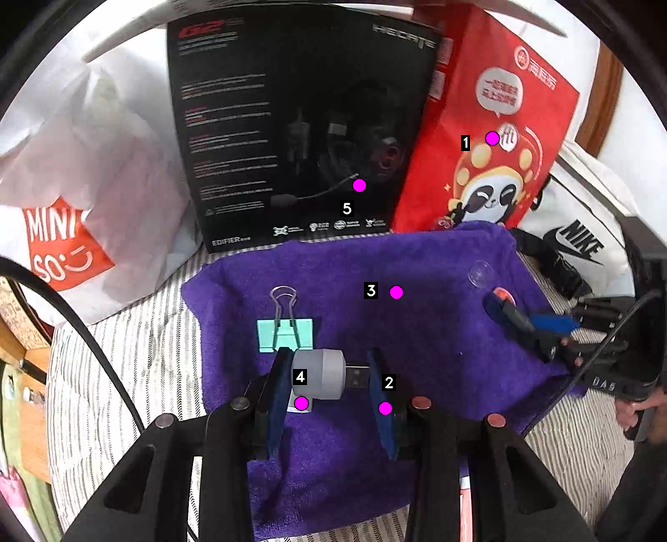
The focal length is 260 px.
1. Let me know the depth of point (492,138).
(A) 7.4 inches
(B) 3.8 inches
(A)
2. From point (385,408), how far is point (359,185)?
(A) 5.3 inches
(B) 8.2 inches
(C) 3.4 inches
(B)
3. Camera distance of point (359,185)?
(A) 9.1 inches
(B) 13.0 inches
(A)
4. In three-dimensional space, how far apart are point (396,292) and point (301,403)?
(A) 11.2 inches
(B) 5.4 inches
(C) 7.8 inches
(B)
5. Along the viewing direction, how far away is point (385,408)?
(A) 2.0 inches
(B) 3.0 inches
(B)
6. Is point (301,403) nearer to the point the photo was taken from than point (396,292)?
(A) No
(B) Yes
(B)
